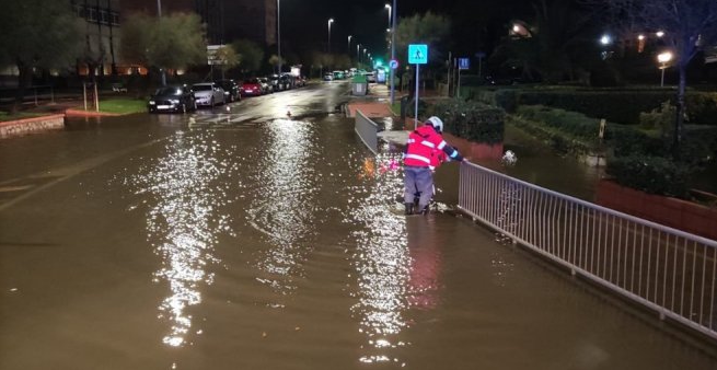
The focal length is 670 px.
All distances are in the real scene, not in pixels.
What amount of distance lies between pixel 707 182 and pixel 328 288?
9464 mm

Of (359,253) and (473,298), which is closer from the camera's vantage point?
(473,298)

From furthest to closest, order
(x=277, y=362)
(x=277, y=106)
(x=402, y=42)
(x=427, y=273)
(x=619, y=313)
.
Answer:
1. (x=402, y=42)
2. (x=277, y=106)
3. (x=427, y=273)
4. (x=619, y=313)
5. (x=277, y=362)

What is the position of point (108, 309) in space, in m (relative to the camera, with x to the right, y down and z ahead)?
(-2.12, 1.06, 5.69)

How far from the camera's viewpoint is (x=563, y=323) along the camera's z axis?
5.39 meters

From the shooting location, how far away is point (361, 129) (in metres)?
19.5

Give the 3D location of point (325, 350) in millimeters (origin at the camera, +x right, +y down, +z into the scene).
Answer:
(-239, 1207, 4867)

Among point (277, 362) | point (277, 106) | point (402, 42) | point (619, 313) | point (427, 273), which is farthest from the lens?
point (402, 42)

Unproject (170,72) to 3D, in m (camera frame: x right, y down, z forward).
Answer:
(-14.17, -8.44, 50.36)

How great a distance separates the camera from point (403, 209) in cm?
970

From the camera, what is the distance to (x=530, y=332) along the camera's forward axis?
5214 millimetres

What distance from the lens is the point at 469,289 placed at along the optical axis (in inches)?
245

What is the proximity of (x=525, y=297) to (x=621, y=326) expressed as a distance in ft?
3.01

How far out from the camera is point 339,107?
36188mm

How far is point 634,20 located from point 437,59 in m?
36.5

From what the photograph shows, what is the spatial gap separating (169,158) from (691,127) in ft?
40.2

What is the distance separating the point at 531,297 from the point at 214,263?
326 cm

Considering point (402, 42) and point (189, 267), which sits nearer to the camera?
point (189, 267)

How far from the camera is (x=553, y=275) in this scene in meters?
6.71

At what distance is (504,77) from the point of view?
57.0 metres

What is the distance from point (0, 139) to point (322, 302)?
56.8 feet

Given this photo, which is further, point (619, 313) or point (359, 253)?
point (359, 253)

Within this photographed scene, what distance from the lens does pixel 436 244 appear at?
787 cm
